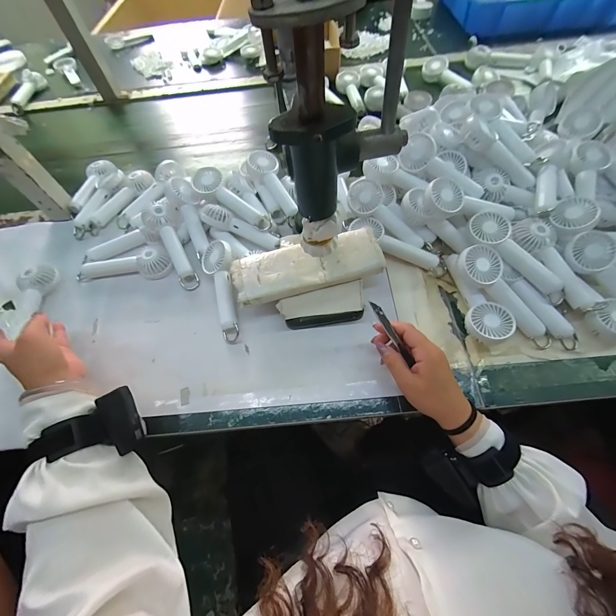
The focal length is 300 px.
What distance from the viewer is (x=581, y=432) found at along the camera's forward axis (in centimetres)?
56.0

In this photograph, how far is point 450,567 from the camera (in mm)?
233

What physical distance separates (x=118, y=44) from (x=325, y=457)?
134.7 cm

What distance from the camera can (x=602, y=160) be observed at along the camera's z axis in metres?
0.475

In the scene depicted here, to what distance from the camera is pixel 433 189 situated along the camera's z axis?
438 millimetres

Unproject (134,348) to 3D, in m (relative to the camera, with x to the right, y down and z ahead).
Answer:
(-0.262, 0.060, 0.453)

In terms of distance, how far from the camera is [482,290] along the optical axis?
16.49 inches

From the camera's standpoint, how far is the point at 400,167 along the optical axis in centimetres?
49.9

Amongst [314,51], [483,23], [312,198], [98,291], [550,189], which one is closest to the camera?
[314,51]

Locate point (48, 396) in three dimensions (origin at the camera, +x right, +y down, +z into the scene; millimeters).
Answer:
(-275, 94, 319)

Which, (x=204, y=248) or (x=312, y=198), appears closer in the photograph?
(x=312, y=198)

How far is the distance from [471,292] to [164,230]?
0.488 m

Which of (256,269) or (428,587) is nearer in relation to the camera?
(428,587)

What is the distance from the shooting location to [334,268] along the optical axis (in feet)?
1.419

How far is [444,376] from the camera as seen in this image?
1.134ft

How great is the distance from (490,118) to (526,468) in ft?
1.687

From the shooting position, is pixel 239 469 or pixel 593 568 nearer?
pixel 593 568

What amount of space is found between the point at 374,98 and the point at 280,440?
2.481 feet

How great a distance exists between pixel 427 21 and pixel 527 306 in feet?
3.211

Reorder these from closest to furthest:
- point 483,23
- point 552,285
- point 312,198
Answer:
point 312,198 < point 552,285 < point 483,23

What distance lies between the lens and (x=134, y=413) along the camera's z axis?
1.140ft

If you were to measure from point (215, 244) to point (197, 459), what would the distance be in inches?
32.73

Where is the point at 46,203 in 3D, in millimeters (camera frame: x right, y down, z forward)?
(-478, -191, 549)
